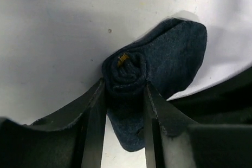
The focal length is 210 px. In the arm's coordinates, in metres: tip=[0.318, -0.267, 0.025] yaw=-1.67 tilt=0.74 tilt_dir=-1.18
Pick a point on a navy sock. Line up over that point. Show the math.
Navy sock: at (170, 54)
Going straight down, the gripper lands at: (126, 83)
Offset right in the picture ≈ 0.048 m
Offset up in the picture ≈ 0.005 m
Picture right, in the arm's axes = (cos(yaw), sin(yaw)) = (cos(-1.67), sin(-1.67)) = (-0.099, -0.995)
Picture up, in the arm's axes = (-sin(yaw), cos(yaw)) = (0.995, -0.099)
Move = offset right * picture right + offset up * picture up = 0.048 * (-0.099, -0.995) + 0.005 * (0.995, -0.099) = (0.000, -0.048) m
New position = tip + move = (0.318, -0.267) + (0.000, -0.048) = (0.318, -0.315) m
Distance to move = sqrt(0.000^2 + (-0.048)^2) = 0.048 m
Lined up before the move (within 0.02 m)? 0.048 >= 0.02, so no
